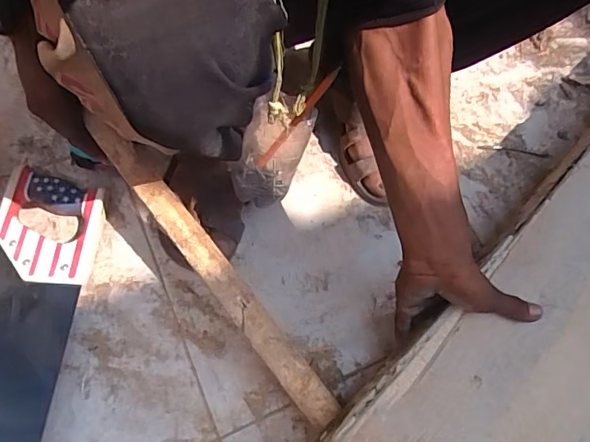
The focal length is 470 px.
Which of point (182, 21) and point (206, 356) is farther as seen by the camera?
point (206, 356)

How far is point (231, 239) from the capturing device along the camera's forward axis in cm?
56.8

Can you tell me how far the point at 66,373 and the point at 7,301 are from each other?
0.100 m

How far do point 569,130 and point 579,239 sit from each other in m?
0.282

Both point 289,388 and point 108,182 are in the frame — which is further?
point 108,182

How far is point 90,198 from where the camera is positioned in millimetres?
566

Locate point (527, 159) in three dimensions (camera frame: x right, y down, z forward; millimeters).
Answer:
(332, -88, 672)

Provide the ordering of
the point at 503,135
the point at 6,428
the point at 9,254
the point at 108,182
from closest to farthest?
the point at 6,428 < the point at 9,254 < the point at 108,182 < the point at 503,135

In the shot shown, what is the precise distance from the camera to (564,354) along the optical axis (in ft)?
1.510

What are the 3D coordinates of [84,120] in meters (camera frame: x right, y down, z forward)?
(-0.217, -0.104, 0.485)

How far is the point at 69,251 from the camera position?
1.762 ft

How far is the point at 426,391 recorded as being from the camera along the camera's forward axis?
1.398 ft

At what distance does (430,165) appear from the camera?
0.395 m

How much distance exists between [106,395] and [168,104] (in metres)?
0.392

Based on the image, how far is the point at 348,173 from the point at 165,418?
0.373m

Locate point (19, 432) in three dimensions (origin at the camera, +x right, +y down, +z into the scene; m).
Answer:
(-0.265, 0.204, 0.452)

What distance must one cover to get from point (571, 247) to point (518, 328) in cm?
11.4

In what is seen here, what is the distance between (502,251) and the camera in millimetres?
489

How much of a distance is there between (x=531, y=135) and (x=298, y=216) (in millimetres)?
382

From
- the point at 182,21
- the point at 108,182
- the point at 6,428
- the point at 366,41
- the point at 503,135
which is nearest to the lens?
the point at 182,21

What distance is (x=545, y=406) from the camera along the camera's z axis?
0.441 metres

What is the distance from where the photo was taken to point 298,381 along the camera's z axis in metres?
0.468

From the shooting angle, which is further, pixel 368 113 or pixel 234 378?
pixel 234 378
